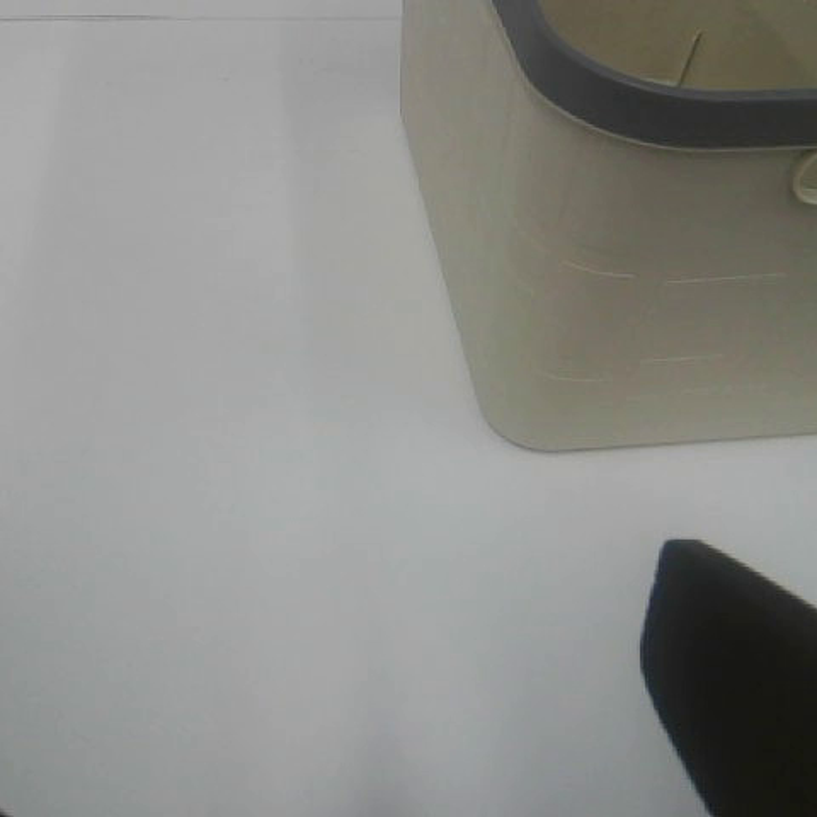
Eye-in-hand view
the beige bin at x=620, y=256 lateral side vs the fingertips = Right.
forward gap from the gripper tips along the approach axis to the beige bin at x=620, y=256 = 20 centimeters.
